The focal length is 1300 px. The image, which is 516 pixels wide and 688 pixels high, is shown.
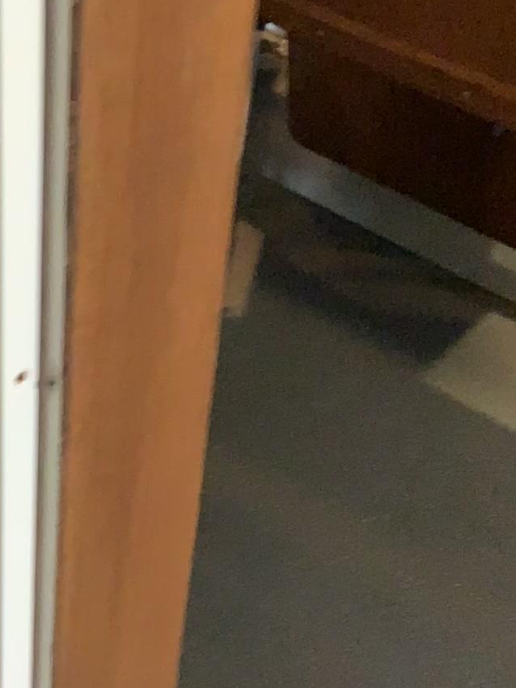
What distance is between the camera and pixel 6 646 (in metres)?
0.68

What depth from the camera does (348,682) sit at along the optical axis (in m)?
1.11

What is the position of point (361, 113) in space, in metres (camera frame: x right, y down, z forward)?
(0.14, -0.30, 1.71)

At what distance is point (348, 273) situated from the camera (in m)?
1.64

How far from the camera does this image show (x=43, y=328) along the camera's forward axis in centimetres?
56

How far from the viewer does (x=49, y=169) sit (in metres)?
0.51

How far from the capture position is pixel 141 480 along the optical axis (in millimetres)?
690

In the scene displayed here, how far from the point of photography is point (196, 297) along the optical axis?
0.63 m

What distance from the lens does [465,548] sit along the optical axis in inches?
49.7

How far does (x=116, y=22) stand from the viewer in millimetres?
486

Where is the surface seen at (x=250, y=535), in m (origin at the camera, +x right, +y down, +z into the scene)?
(-0.01, 0.18, 1.23)

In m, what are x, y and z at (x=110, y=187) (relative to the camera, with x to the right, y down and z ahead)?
(-0.06, -0.06, 0.53)
